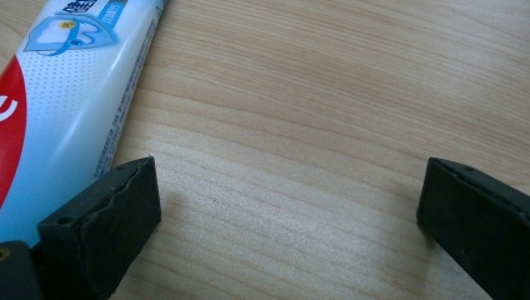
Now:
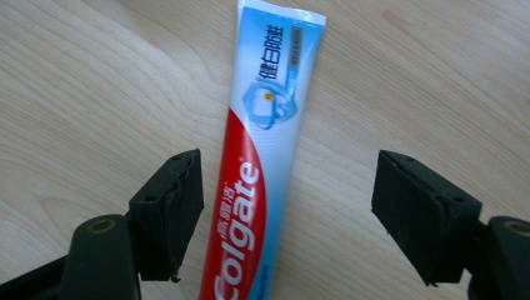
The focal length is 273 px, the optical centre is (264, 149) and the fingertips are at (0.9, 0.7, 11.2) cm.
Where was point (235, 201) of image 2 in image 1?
out of view
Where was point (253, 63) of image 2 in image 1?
[58, 3]
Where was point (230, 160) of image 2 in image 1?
out of view
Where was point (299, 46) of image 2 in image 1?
out of view
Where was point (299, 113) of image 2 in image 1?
[123, 45]
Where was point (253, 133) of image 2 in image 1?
[26, 61]
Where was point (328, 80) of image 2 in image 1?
[187, 30]
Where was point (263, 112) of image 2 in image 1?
[53, 39]
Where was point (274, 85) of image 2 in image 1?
[81, 16]
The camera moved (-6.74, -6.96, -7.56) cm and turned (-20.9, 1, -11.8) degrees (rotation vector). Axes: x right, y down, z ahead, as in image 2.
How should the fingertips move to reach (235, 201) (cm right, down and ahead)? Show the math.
Same point in image 1: out of view, so can't triangulate
Depth by eye ≈ 14.1 cm
Right of the camera = (x - centre x) * depth / focal length = (235 - 264) * 14.1 / 273 = -1.5 cm
Down from the camera = (y - centre y) * depth / focal length = (201 - 149) * 14.1 / 273 = 2.7 cm
Offset = (right, down, depth) - fingertips = (-1.5, 2.7, 14.1) - (0.9, 0.7, 11.2) = (-2.4, 2.0, 2.9) cm
Between the fingers? no
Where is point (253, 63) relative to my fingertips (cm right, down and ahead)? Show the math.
Same point in image 1: (58, 3)
Lens distortion: small
With the camera's turn undone = (58, 3) rotated by (20.9, -1, 11.8) degrees = (28, -235)
Parallax in y = -235 - 63 = -298 px
Pixels from centre = -235 - 149 = -384 px
Depth = (focal length * move down - pixels from centre * move ahead) / parallax = (273 * (-6.96) - (-384) * (-7.56)) / (-298) = (-1900.08 - 2903.04) / (-298) = -4803.12 / (-298) = 16.1 cm
Right of the camera = (x - centre x) * depth / focal length = (253 - 264) * 16.1 / 273 = -0.6 cm
Down from the camera = (y - centre y) * depth / focal length = (63 - 149) * 16.1 / 273 = -5.1 cm
Offset = (right, down, depth) - fingertips = (-0.6, -5.1, 16.1) - (0.9, 0.7, 11.2) = (-1.5, -5.8, 4.9) cm
Between the fingers? no
